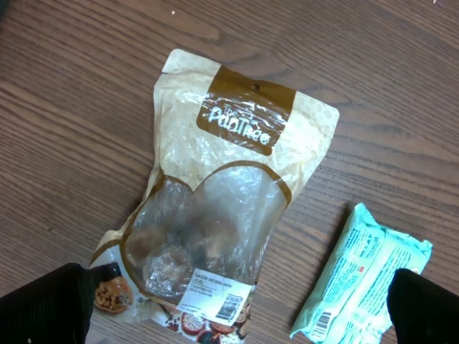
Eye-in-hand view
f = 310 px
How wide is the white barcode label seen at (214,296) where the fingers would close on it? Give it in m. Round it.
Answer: 0.05 m.
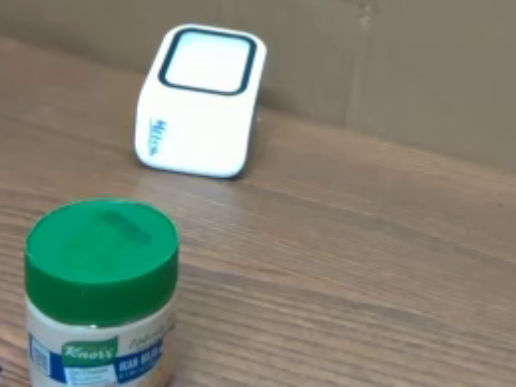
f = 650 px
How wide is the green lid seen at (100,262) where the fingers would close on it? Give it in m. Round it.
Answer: 0.06 m.
